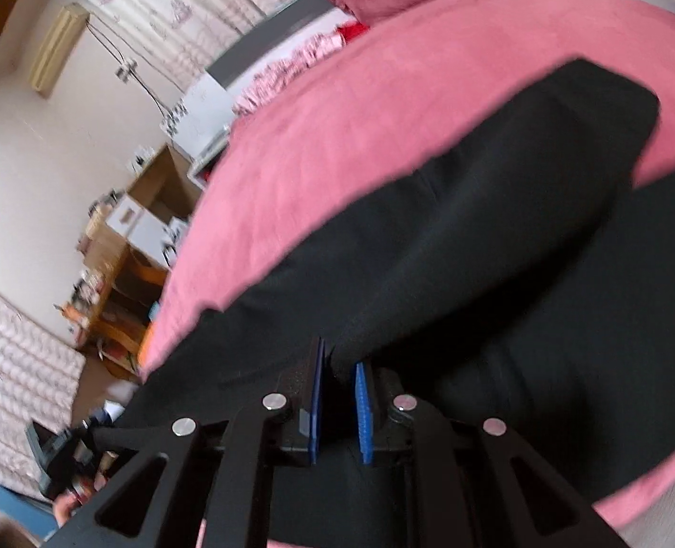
Query: At which pixel can you see the pink bedspread, and how far away, in cm?
Result: 336,123, 47 centimetres
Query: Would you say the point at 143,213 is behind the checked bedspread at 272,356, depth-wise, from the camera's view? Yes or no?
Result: Not in frame.
Query: What is the depth value of the point at 349,96? Roughly is fine.
Result: 52 centimetres.
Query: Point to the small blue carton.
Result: Small blue carton not found.
Query: Measure the point at 538,61 to the point at 328,39, straight line. Roughly is fine.
Result: 113 centimetres.
